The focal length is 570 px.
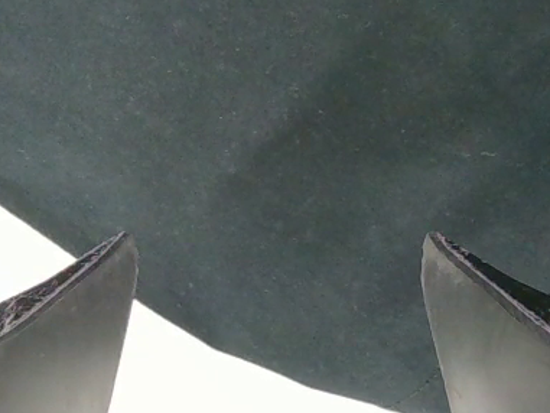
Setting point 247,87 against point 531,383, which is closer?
point 531,383

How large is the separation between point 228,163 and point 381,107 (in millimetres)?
50

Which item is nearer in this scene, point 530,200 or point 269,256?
point 530,200

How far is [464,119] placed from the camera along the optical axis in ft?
0.511

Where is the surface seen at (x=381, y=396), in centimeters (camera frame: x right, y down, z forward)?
(4.0, 7.0, 21.1)

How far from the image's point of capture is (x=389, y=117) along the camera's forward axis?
6.27 inches

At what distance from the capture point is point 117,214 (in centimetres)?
19.3

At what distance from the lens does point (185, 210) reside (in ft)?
0.617

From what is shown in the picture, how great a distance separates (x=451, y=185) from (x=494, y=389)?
7.9 centimetres

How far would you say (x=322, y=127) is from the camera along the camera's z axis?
6.46 inches

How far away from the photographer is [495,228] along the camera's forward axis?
17.3cm

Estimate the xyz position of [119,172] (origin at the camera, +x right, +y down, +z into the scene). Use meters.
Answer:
(-0.051, -0.011, 0.184)

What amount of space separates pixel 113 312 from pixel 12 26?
3.62 inches

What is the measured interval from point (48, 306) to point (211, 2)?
91 mm

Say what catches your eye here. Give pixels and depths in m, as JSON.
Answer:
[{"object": "black t-shirt", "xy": [302, 74], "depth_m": 0.156}]

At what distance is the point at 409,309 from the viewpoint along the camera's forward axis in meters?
0.194

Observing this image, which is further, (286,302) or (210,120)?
(286,302)

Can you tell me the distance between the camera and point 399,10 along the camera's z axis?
143 millimetres
